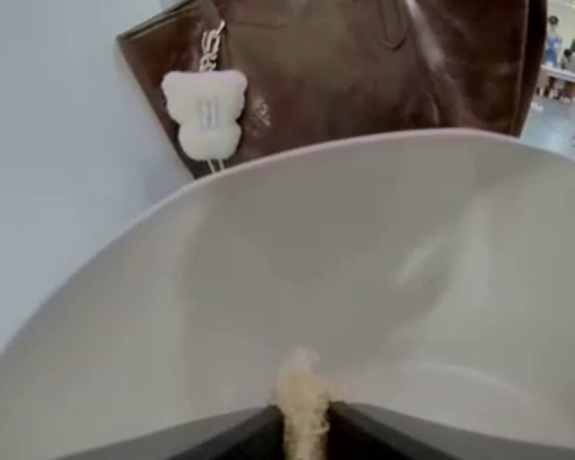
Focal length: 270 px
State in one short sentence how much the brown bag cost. I can't tell from the photo how much the brown bag cost.
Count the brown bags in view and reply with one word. One
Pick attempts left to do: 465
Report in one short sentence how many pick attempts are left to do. There are 465 pick attempts left to do.
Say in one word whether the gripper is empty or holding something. Holding
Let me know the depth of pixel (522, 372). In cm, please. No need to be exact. 9
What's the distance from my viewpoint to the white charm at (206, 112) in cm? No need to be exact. 21
